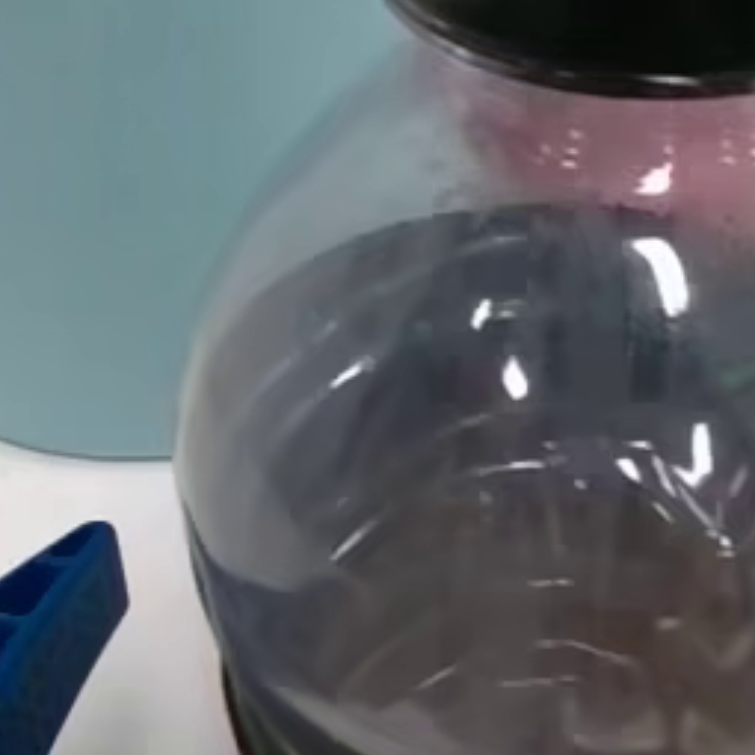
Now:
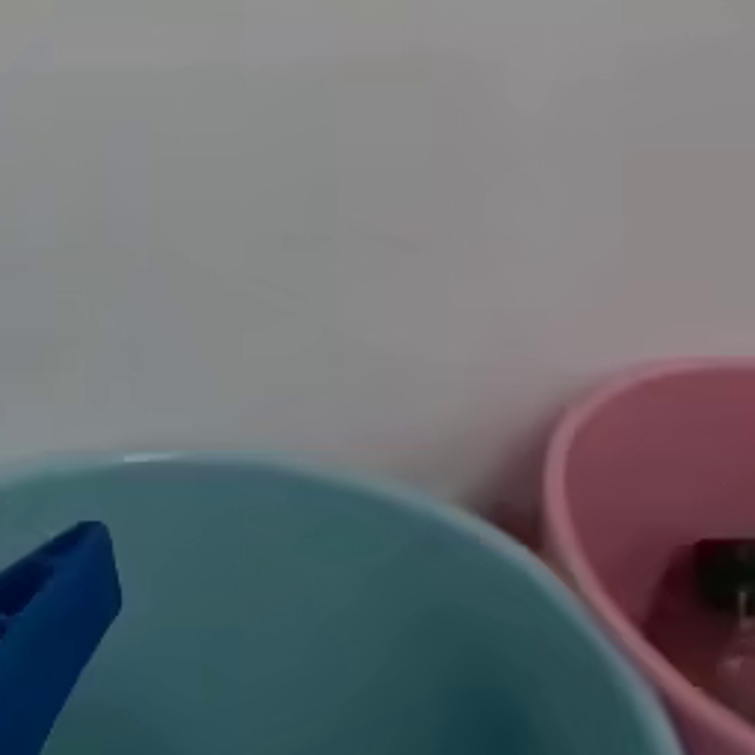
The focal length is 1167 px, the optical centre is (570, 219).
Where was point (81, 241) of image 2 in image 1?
out of view
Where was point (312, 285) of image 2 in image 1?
out of view
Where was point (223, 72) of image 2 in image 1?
out of view
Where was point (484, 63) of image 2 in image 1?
out of view
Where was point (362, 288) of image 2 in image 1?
out of view
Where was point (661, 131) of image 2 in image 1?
out of view
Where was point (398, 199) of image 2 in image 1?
out of view
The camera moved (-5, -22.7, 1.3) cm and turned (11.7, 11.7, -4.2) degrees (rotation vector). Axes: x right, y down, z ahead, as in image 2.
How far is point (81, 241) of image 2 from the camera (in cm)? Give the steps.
Same point in image 1: out of view, so can't triangulate
Estimated depth: about 22.2 cm
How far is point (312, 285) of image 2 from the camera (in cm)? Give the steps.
Same point in image 1: out of view, so can't triangulate
Estimated depth: about 25.4 cm
